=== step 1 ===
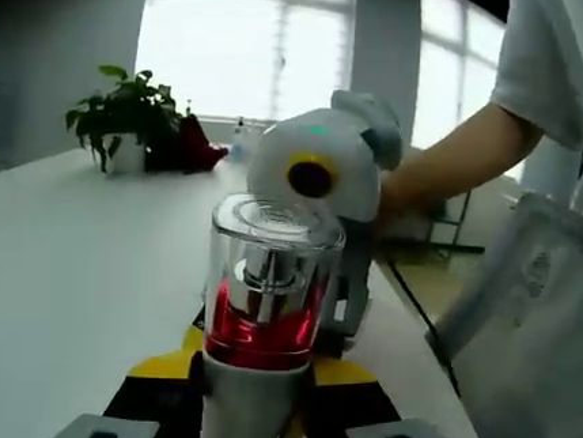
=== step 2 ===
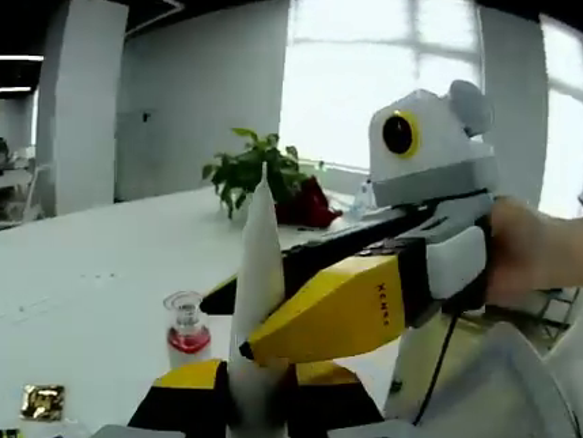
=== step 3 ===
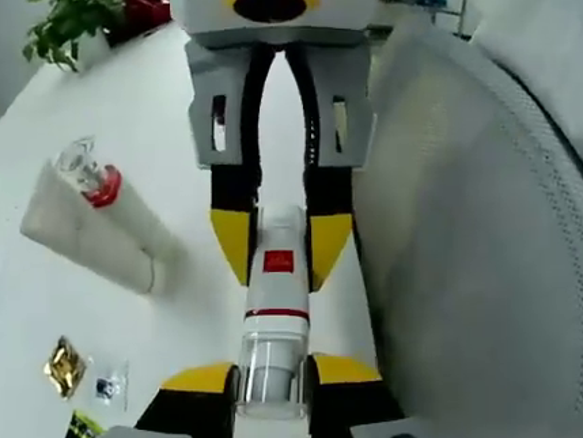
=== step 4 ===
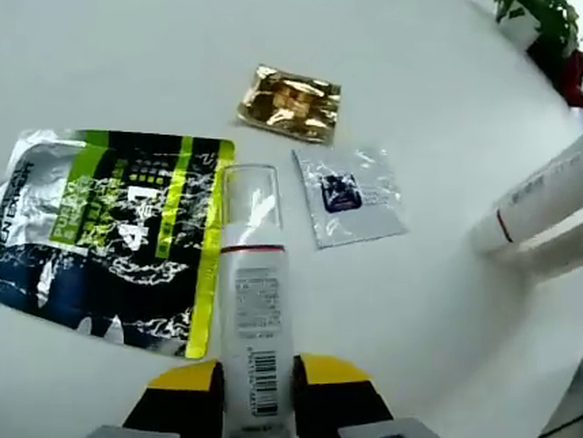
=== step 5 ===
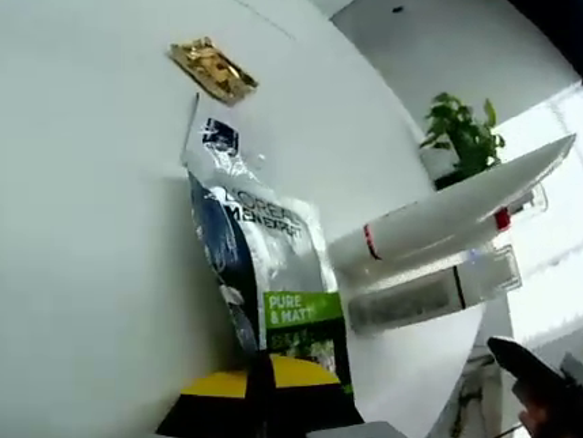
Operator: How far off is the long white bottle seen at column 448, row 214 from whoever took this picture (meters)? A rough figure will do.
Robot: 0.15
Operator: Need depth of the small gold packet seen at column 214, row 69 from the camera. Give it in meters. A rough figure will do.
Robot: 0.19
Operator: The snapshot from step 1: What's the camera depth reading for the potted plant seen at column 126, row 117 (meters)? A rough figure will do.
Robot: 0.68
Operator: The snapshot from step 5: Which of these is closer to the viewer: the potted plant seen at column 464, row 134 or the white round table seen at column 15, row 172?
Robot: white round table
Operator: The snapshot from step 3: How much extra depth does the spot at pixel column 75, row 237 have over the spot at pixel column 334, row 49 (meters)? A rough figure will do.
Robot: 0.04
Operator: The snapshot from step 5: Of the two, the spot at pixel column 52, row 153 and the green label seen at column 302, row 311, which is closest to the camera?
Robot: spot at pixel column 52, row 153
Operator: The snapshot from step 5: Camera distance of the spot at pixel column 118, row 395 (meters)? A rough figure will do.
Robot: 0.07
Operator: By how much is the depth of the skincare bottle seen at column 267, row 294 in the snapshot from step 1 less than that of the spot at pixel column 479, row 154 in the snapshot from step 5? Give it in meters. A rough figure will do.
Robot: 0.70
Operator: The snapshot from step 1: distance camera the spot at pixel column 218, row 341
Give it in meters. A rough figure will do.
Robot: 0.08
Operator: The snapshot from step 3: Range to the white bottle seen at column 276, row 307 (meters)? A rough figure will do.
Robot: 0.12
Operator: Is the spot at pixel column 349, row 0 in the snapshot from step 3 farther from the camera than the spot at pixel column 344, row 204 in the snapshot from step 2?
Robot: no
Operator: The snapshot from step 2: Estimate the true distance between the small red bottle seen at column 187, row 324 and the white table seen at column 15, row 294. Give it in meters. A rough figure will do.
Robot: 0.49
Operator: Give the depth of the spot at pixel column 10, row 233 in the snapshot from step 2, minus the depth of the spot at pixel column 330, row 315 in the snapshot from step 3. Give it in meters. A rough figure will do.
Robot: 0.36
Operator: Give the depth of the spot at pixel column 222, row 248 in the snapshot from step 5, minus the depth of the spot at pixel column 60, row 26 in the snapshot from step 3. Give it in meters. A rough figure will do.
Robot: -0.37
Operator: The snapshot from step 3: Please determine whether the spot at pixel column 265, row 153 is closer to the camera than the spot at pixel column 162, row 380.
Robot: no
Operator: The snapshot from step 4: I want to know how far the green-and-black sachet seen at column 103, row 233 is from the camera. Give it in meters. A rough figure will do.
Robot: 0.12
